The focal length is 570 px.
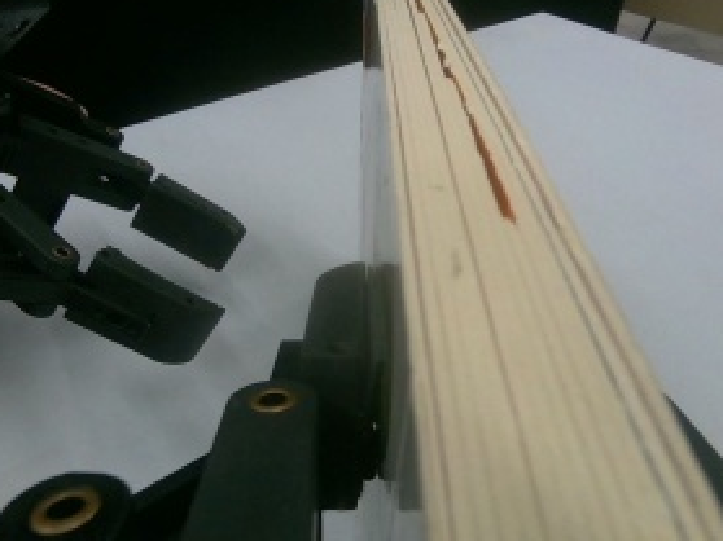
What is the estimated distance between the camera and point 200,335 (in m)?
0.172

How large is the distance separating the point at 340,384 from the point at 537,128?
29.9cm

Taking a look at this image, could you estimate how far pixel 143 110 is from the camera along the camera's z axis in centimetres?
94.9

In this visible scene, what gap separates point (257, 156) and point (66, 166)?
13.6 cm

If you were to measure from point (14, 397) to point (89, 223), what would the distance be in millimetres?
108

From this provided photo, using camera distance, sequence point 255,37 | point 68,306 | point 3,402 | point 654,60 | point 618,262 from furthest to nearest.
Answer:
point 255,37, point 654,60, point 618,262, point 3,402, point 68,306

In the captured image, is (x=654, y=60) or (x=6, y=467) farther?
(x=654, y=60)

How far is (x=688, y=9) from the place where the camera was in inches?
58.98

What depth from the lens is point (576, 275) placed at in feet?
0.219

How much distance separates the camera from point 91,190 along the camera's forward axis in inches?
8.23

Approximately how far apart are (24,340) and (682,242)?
0.281 metres

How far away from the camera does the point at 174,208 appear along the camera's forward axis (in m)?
0.217

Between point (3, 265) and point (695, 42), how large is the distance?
260.9 cm

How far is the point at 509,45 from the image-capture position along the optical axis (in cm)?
45.3

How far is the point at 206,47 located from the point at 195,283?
0.833 m

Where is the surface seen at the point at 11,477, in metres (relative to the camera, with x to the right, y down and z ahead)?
(-0.109, 0.065, 0.174)

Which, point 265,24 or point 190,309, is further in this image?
point 265,24

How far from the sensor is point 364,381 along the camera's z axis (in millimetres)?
85

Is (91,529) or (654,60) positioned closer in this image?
(91,529)

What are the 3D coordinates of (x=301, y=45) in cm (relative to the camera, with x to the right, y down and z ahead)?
(-11.2, -42.5, 106.1)

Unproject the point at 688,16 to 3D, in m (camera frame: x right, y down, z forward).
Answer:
(0.882, -0.687, 1.508)

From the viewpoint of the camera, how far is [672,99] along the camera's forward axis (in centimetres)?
36.8

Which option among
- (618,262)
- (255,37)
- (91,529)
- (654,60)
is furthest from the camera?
(255,37)
